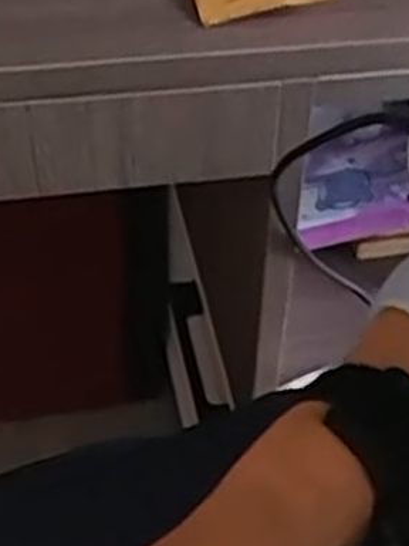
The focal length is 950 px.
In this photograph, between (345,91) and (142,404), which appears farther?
(142,404)

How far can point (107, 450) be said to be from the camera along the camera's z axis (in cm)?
59.8

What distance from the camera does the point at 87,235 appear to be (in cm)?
87.4

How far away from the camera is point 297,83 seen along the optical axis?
19.31 inches

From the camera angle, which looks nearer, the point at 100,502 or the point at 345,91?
the point at 345,91

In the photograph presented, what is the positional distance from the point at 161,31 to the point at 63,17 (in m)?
0.060

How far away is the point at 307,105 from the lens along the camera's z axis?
19.68 inches

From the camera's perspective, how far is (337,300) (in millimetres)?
763

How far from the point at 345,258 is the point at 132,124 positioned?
381mm

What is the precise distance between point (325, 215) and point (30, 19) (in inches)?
12.60

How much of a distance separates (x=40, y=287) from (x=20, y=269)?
41 mm

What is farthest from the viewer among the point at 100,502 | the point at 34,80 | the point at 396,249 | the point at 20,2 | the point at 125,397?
the point at 125,397

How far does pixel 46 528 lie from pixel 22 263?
0.358 meters

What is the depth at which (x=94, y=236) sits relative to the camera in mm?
878

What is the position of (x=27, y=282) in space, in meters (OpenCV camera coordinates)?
(-0.170, 0.009, 0.920)

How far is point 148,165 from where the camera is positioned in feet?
1.649

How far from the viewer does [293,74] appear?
19.20 inches

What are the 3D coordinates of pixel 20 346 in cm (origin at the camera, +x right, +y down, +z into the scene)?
(-19.3, 7.7, 100.9)

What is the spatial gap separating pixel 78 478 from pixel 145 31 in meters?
0.271

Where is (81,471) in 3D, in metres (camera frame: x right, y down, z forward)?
(-0.075, 0.121, 0.585)

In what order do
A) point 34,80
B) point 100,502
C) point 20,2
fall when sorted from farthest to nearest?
1. point 100,502
2. point 20,2
3. point 34,80

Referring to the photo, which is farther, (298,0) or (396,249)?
(396,249)

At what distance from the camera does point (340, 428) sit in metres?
0.305
